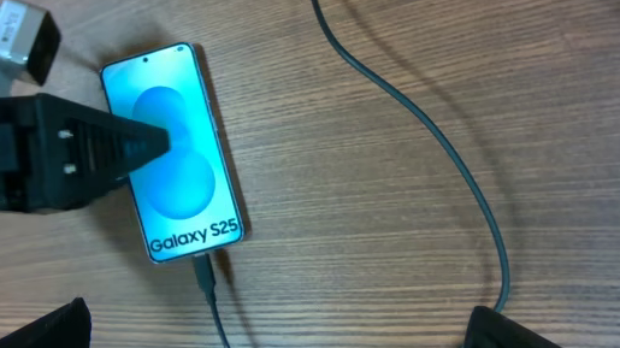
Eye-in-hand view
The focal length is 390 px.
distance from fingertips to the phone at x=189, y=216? 19.9 cm
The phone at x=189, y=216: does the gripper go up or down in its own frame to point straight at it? down
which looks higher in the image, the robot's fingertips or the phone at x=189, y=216 the phone at x=189, y=216
